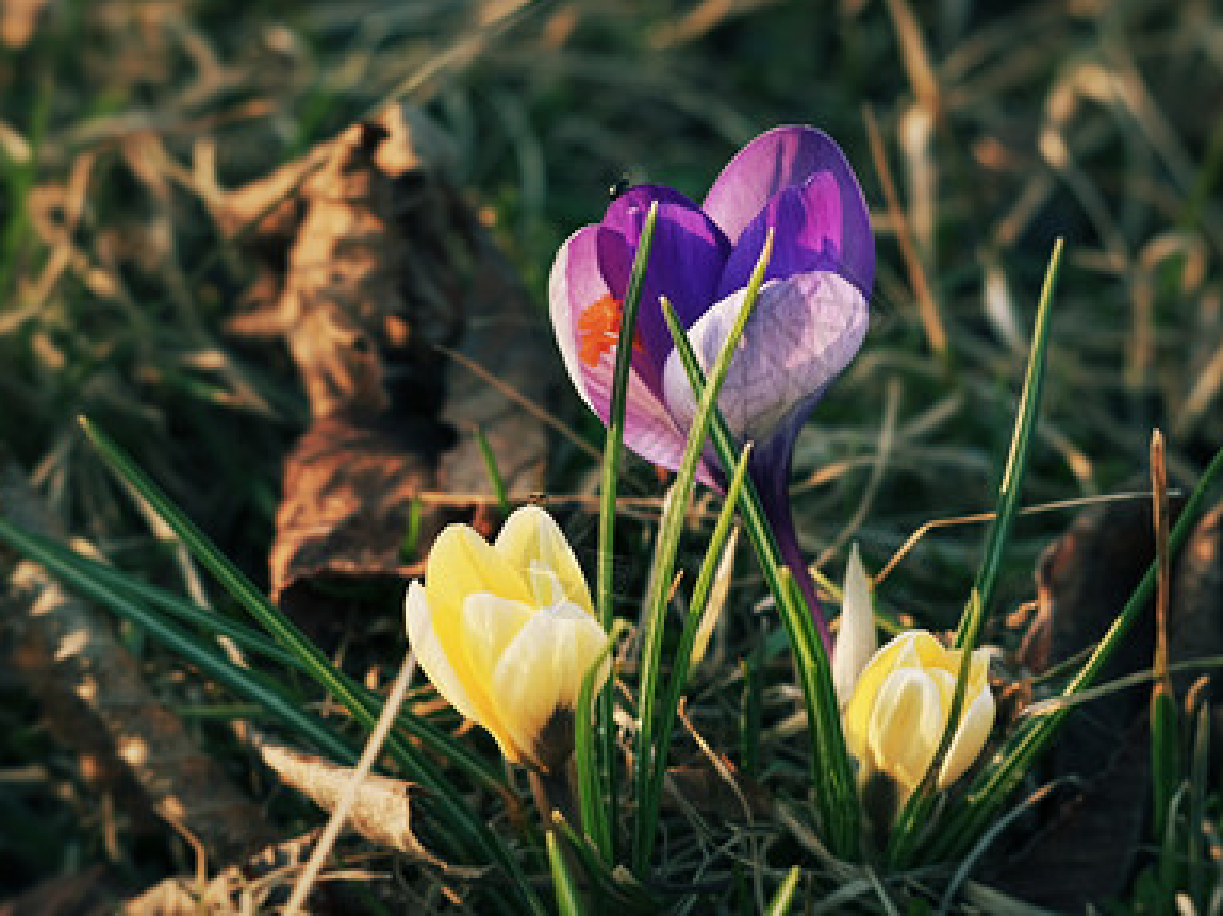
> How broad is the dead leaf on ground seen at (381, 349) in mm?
53 mm
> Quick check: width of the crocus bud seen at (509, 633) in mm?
21 mm
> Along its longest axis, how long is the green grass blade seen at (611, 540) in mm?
82 mm
